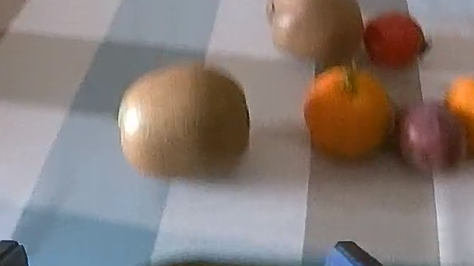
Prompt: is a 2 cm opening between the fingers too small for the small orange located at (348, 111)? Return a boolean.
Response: True

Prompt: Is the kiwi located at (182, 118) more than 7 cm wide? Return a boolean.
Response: False

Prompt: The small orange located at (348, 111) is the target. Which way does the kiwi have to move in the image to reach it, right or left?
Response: Right.

